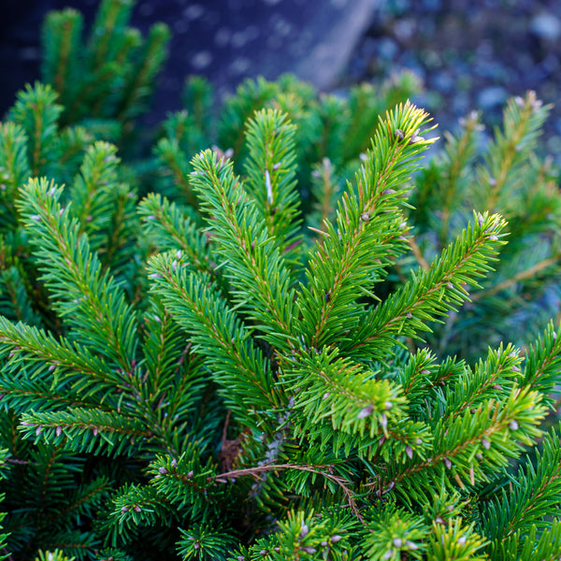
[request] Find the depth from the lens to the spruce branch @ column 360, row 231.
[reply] 25.2 cm
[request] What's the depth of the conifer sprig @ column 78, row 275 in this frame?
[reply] 28.2 cm
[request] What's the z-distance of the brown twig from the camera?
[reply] 26.1 cm
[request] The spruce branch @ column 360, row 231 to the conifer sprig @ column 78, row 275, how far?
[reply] 10.9 cm
